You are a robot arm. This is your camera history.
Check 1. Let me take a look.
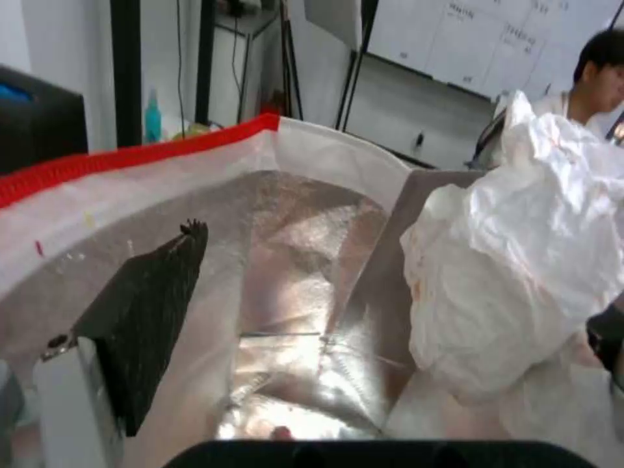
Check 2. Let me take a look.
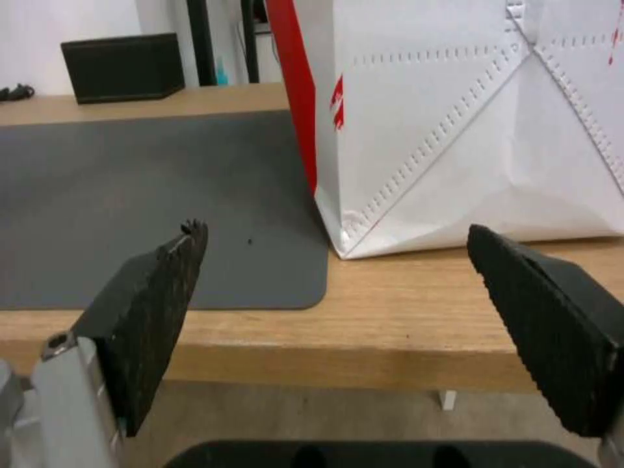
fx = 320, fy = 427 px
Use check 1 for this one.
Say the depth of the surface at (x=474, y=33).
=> about 2238 millimeters
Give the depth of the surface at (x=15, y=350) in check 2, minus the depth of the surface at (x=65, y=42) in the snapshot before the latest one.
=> -413 millimeters
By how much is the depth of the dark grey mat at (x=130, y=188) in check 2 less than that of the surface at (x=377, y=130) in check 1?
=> 2333 millimeters
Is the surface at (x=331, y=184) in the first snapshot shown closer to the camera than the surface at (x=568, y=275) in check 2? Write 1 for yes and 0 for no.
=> 0
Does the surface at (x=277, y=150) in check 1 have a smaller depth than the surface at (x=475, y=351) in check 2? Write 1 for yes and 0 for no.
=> 0
